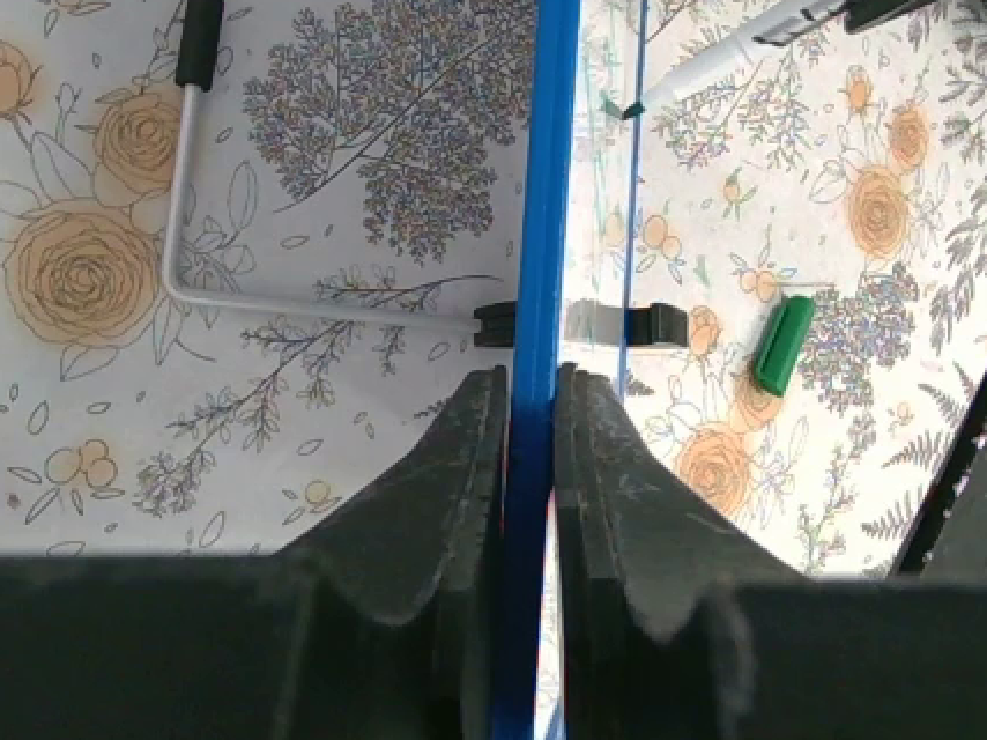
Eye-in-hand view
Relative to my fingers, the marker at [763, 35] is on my right.
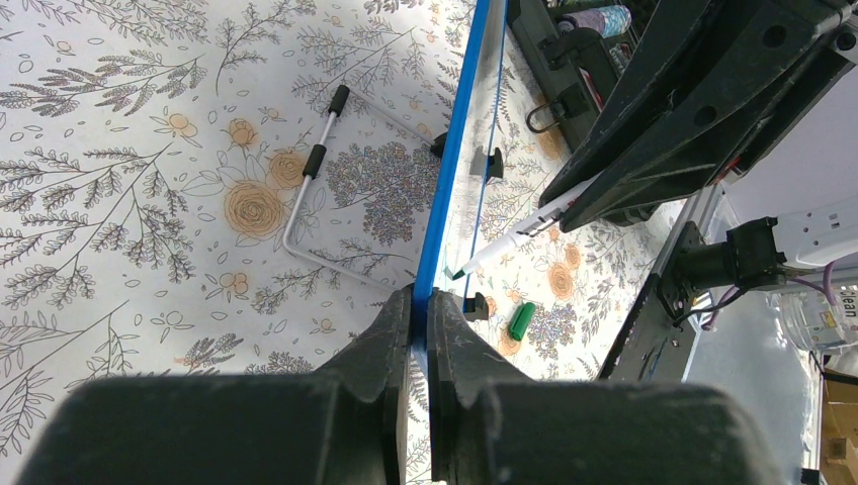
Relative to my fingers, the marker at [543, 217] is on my right.
